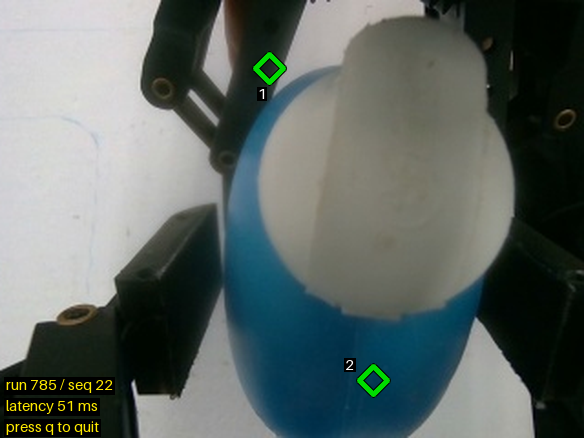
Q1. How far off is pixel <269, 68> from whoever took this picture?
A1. Around 0.092 meters

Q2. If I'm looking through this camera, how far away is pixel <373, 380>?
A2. Around 0.083 meters

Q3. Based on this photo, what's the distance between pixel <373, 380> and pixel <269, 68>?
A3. Around 0.073 meters

